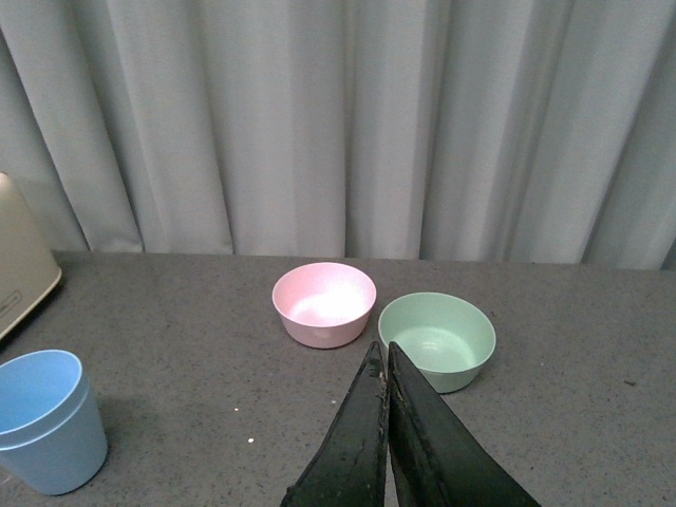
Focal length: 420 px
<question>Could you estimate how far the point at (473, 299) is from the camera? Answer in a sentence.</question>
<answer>I'd estimate 55.9 cm.</answer>
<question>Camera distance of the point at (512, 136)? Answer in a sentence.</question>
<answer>That's 55.1 cm.</answer>
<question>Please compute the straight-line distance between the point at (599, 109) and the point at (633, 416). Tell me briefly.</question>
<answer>approx 36.6 cm</answer>
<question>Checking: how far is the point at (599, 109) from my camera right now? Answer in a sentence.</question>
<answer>It's about 52.6 cm away.</answer>
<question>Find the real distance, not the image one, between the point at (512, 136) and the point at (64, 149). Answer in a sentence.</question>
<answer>It's about 58.6 cm.</answer>
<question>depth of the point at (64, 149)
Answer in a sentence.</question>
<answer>The point at (64, 149) sits about 54.3 cm away.</answer>
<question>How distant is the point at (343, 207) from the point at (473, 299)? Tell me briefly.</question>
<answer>Somewhere around 22.0 cm.</answer>
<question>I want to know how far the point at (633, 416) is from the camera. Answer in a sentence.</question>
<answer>The depth is 40.1 cm.</answer>
